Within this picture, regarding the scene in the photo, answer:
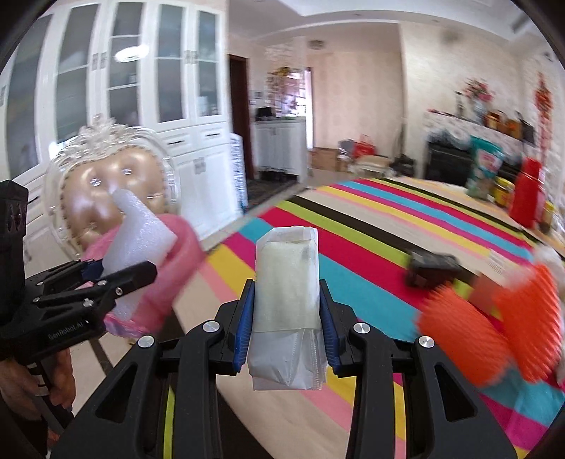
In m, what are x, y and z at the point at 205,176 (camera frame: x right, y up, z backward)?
(-0.662, 0.476, -1.709)

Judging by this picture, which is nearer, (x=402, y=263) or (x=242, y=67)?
(x=402, y=263)

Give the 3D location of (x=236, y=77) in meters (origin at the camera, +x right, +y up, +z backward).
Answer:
(-0.714, 2.315, -2.578)

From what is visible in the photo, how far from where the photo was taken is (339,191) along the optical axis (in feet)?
1.990

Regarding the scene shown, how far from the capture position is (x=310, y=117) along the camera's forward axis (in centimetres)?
385.4

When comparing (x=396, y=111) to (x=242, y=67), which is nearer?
(x=242, y=67)

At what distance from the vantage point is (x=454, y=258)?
0.247 m

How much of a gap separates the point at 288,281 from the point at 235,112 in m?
3.373

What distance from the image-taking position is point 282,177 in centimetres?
331.7

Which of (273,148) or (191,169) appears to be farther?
(273,148)

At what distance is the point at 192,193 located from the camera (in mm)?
1628

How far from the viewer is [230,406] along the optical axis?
0.464 feet

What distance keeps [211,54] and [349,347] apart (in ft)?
6.876

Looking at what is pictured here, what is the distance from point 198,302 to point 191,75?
1.767 meters

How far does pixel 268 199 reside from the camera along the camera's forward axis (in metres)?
2.651

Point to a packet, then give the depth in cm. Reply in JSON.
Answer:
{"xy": [286, 282], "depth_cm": 10.9}

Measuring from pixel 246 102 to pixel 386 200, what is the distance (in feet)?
10.218

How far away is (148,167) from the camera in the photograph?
63.5 cm
